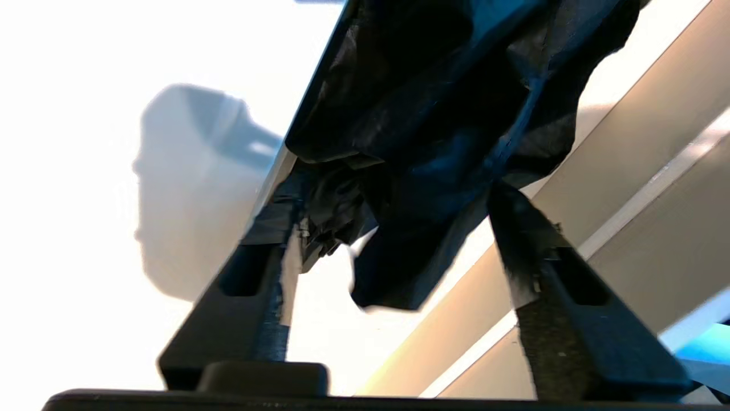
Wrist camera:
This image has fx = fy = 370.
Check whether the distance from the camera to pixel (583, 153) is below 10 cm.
No.
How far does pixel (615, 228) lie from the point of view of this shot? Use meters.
~0.213 m.
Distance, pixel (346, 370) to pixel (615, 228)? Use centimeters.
~27.1 cm.
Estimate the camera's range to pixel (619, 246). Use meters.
~0.210 m.
